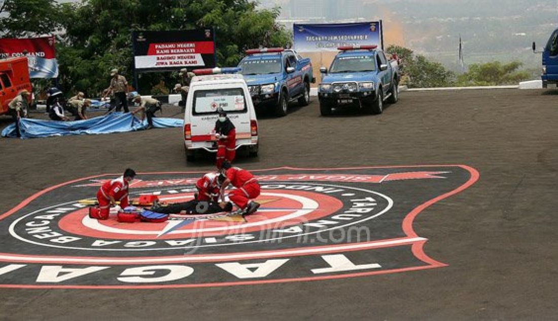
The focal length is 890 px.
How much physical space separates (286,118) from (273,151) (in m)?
7.02

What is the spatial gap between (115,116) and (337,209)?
15082 mm

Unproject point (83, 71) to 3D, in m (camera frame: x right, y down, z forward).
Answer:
(-10.32, -4.70, 47.19)

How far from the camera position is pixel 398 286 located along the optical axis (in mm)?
10781

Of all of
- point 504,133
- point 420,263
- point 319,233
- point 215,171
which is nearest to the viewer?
point 420,263

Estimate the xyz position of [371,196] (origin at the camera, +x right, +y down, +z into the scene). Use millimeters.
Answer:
(1744, 677, 16938)

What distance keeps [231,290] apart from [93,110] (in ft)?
84.9

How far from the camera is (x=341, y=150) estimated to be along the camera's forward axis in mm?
23078

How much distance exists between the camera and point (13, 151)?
25.5 metres

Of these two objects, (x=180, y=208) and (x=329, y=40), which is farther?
(x=329, y=40)

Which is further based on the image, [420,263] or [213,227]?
[213,227]

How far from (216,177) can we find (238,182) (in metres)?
0.45

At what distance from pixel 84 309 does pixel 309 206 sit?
6.50 meters

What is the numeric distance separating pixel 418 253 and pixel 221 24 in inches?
1415

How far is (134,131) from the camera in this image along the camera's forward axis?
94.3 ft

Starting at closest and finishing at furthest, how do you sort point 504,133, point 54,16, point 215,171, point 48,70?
1. point 215,171
2. point 504,133
3. point 48,70
4. point 54,16

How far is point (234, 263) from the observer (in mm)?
12430

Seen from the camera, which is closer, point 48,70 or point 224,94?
point 224,94

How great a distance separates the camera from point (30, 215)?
16750mm

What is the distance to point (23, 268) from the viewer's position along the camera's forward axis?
41.7 feet

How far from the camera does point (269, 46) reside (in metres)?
48.7

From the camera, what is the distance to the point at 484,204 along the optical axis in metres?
15.6

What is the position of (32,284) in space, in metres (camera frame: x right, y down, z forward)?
(-3.26, 1.64, 11.83)
